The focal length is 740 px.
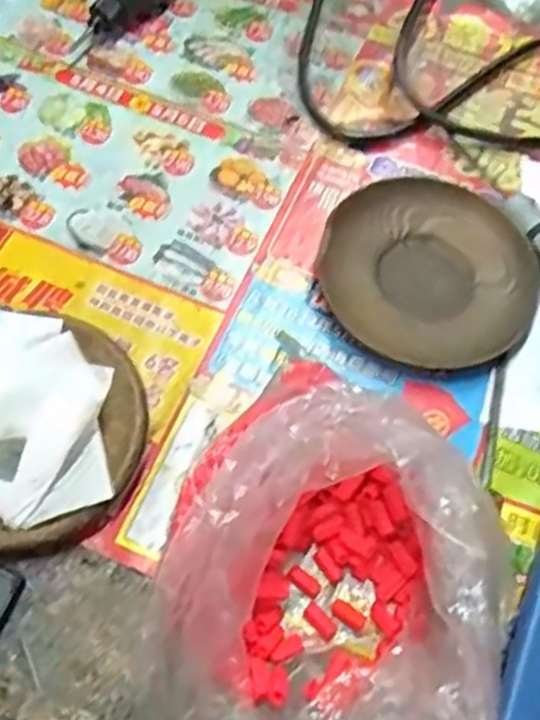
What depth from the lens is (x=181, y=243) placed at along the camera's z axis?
40.5 centimetres

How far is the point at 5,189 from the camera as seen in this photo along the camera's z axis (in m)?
0.41

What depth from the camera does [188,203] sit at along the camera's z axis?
41.6 cm

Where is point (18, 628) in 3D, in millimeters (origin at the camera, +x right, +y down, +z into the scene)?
(-106, 113, 320)

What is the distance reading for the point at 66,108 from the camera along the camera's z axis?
0.44 m

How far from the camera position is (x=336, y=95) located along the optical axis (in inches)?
17.91

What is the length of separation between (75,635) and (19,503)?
0.06 m

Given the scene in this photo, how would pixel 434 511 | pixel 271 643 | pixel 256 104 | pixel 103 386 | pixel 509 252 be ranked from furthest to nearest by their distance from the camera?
pixel 256 104 → pixel 509 252 → pixel 103 386 → pixel 271 643 → pixel 434 511

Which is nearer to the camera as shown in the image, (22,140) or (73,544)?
(73,544)

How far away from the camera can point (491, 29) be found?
490 millimetres

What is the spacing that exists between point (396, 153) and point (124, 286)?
0.18m

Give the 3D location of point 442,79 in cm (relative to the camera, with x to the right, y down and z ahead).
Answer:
(11.1, -18.0, 46.2)

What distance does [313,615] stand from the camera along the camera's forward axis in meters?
0.33

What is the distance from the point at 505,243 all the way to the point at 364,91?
13.8cm

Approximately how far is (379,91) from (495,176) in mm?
92

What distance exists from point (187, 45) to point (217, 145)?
3.31 inches

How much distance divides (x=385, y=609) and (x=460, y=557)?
0.07 meters

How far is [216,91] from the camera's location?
452mm

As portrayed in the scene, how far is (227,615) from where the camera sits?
0.930 ft

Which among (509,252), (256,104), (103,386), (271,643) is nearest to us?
(271,643)

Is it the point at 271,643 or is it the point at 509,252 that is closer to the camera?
the point at 271,643

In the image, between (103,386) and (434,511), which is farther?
(103,386)

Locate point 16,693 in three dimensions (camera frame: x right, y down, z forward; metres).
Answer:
(-0.104, 0.136, 0.310)
